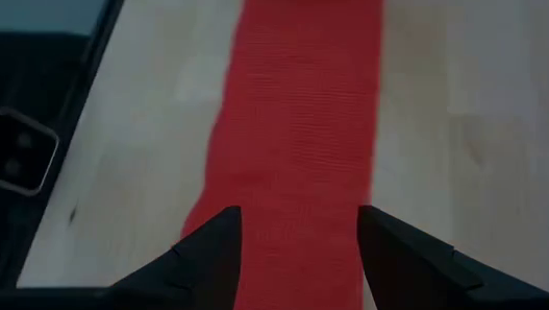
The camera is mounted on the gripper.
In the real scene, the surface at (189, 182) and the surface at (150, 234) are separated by 38 mm, point to point.
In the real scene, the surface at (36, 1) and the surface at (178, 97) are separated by 214 mm, point to point.
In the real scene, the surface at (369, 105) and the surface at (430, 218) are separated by 72 mm, point to point.
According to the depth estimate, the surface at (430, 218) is 171 mm from the camera.
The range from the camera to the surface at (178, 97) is 237 mm.
